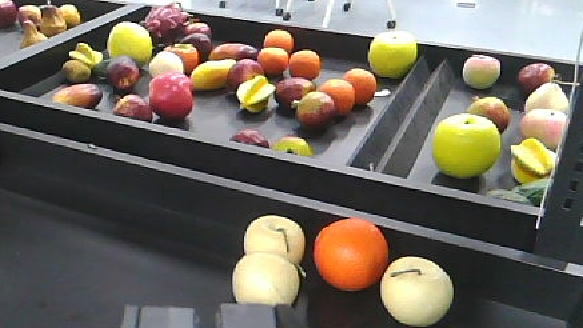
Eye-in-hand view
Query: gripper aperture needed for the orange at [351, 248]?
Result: about 90 mm
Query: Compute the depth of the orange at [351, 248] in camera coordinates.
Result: about 814 mm
